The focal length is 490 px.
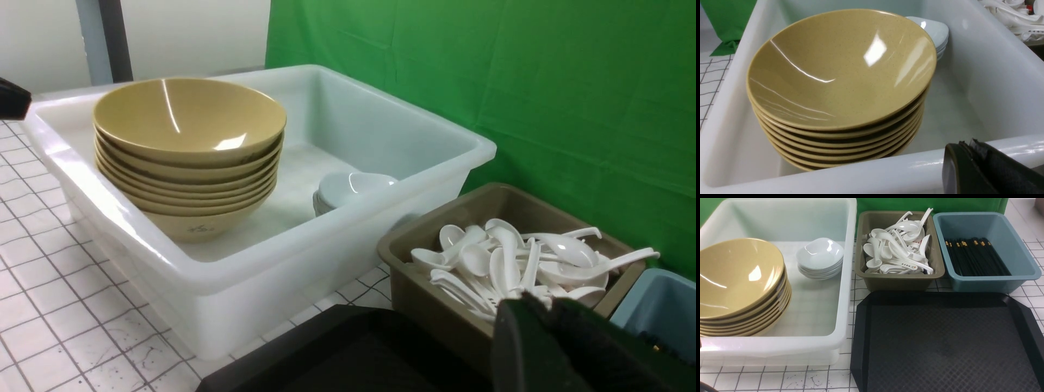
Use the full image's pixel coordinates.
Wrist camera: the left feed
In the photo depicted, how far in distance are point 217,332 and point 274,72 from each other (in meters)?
0.51

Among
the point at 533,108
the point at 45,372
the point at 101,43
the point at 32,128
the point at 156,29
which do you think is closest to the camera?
the point at 45,372

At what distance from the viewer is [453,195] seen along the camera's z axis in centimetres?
71.8

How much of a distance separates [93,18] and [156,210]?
0.47m

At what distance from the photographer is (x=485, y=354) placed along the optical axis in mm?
506

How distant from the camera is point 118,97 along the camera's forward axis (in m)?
0.62

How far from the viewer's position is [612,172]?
636 millimetres

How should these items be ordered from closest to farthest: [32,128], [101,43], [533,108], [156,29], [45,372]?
[45,372]
[32,128]
[533,108]
[101,43]
[156,29]

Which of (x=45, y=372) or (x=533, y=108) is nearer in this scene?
(x=45, y=372)

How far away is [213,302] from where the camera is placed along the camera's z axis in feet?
1.48

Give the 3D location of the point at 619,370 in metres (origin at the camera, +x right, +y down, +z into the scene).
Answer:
(0.043, 0.027, 0.081)

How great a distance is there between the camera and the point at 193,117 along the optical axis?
677mm

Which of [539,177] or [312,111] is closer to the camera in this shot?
[539,177]

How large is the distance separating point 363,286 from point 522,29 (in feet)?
1.32

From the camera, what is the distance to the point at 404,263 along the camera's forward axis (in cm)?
60.7

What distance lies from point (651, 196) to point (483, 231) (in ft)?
0.67

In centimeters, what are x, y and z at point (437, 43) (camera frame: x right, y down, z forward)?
(12.3, -25.1, 76.8)

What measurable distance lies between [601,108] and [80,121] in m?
0.67

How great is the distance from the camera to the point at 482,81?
2.396 feet

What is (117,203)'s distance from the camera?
0.47 m

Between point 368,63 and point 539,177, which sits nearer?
point 539,177

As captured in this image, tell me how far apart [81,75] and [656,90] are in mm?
1138

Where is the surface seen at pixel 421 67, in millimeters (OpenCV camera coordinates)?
(102, -223, 803)
